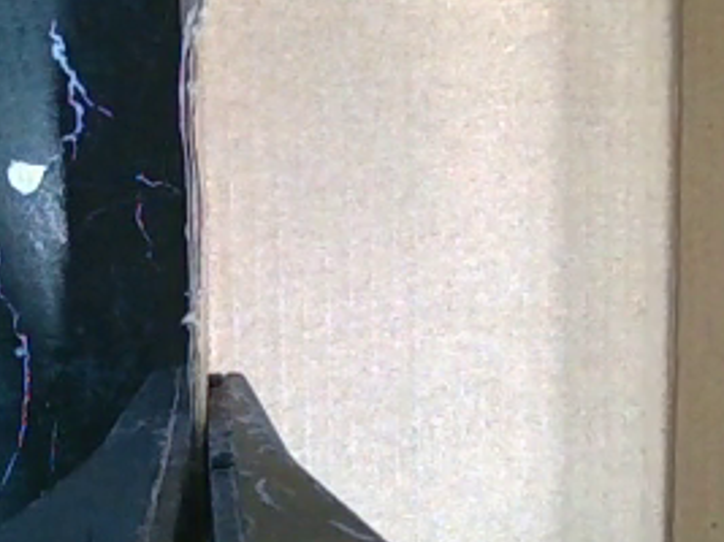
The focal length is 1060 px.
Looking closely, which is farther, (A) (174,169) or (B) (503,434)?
(B) (503,434)

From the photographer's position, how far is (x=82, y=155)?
0.157 m

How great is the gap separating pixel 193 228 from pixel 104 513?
2.43 inches

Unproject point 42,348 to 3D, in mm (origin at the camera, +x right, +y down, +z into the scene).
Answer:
(-49, 12, 157)

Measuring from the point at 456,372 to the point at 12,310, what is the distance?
74 mm

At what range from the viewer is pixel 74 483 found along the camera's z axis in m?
0.098

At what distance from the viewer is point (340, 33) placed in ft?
0.545

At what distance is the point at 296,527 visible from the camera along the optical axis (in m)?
0.090

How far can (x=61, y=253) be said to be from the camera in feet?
0.514

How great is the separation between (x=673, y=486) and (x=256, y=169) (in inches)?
3.82

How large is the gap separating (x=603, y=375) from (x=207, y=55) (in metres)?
0.089

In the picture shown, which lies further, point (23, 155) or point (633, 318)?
point (633, 318)

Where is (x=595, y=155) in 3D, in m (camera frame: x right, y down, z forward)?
(0.039, -0.020, 0.186)

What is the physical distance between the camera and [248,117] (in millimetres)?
162

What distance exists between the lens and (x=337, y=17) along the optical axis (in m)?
0.166

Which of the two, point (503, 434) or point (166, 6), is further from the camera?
point (503, 434)

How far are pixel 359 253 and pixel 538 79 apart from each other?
4.2 cm

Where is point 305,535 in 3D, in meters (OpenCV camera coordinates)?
(-0.005, 0.022, 0.089)

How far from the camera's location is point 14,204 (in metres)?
0.153

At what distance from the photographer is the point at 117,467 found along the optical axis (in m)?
0.103

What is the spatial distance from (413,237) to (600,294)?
0.037 m
